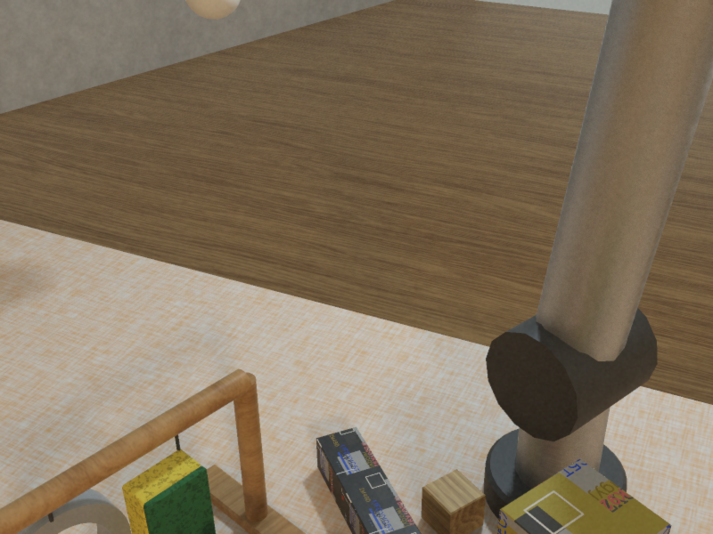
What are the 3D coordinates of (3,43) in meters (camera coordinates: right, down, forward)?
(-1.425, -0.904, 3.579)

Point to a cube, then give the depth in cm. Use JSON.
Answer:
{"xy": [453, 505], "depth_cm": 77.9}

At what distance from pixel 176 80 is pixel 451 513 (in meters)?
3.51

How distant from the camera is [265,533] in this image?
790 mm

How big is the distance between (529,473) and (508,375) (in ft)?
0.36

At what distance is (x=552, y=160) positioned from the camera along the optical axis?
3.22 m

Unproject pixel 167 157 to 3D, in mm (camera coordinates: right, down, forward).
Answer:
(-701, -408, 3285)

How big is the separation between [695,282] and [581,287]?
2.00 metres

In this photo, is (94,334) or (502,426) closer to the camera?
(502,426)

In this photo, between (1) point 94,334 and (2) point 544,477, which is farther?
(1) point 94,334

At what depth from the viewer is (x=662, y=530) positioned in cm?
53.1

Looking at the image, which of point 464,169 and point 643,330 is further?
point 464,169

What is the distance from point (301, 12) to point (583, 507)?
439.4 centimetres

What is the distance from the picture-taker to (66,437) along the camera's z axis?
91.9 cm

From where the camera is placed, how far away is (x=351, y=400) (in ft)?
3.16

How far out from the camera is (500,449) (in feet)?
2.77

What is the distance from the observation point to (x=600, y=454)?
2.588ft

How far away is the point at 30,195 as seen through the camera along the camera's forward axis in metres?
3.03
